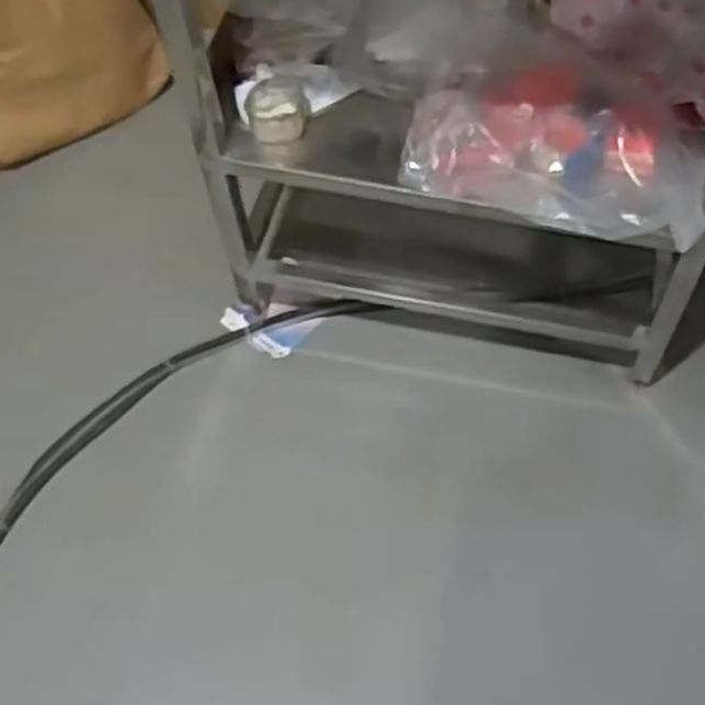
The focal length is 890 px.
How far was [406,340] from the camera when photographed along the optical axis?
156.9 centimetres

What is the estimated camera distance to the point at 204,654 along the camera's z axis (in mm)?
1474

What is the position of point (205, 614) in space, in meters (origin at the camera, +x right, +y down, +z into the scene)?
(-0.234, 0.425, 1.489)

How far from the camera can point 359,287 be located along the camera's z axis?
1.695 metres

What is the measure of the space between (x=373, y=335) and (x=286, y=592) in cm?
46.3

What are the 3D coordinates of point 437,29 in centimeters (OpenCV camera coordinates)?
(13.0, -48.5, 131.1)

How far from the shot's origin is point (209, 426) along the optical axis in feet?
5.201

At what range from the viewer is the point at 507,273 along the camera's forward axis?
5.684 ft

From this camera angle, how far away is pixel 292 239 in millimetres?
1774

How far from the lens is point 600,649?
1445mm

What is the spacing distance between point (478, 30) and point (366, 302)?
564 millimetres

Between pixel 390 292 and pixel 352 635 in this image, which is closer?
pixel 352 635

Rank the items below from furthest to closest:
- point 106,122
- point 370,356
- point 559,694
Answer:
point 106,122, point 370,356, point 559,694

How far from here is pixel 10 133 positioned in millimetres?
1868

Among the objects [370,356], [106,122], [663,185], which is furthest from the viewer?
[106,122]

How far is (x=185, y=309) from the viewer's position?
1695 millimetres

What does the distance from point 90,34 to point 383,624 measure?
125.1cm

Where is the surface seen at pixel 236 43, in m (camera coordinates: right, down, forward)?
(-0.172, -0.469, 1.355)

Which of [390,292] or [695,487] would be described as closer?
[695,487]

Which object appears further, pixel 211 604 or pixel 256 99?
pixel 211 604

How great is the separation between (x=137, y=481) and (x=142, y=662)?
11.21 inches

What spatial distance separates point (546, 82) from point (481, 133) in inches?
6.08

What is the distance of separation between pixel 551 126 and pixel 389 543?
74.0 cm
